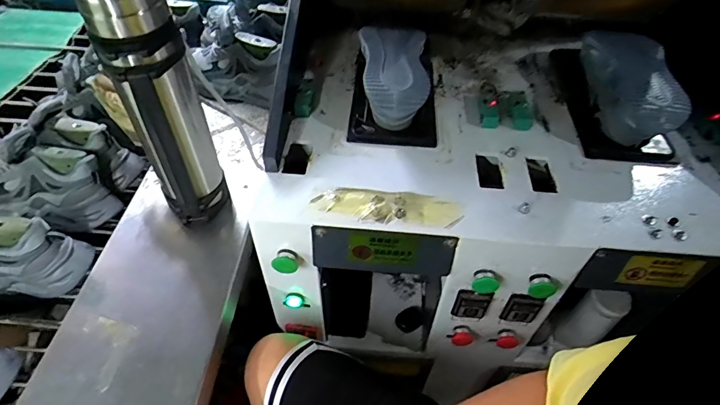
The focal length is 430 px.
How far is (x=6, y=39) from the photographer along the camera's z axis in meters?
1.267

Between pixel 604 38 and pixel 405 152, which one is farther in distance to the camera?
pixel 604 38

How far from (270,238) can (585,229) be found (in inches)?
17.90

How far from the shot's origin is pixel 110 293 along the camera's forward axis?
0.690 metres

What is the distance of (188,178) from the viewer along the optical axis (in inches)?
28.31

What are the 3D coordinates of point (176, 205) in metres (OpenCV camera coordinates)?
(-0.318, 0.005, 0.747)

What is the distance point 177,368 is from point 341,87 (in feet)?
1.798

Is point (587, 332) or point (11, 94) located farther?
point (11, 94)

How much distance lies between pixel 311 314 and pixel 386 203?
29.8 cm

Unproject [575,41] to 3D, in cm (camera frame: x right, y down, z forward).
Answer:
(44.6, -33.4, 89.2)

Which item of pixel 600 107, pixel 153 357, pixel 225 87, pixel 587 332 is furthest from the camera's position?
pixel 225 87

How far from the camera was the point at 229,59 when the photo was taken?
0.977 meters

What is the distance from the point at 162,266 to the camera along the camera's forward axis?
733 mm

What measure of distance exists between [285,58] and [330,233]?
31.2cm

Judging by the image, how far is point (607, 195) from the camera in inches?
25.53

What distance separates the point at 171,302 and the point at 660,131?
80.6 centimetres

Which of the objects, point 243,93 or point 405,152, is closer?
point 405,152

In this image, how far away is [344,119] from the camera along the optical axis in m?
0.750

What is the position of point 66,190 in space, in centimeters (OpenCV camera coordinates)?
(-51.8, -2.1, 76.3)

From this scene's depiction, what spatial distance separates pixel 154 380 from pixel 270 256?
0.753 feet

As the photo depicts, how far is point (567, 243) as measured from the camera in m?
0.594

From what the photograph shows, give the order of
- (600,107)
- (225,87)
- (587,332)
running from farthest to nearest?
(225,87)
(587,332)
(600,107)

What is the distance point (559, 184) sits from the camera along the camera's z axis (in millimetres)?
676
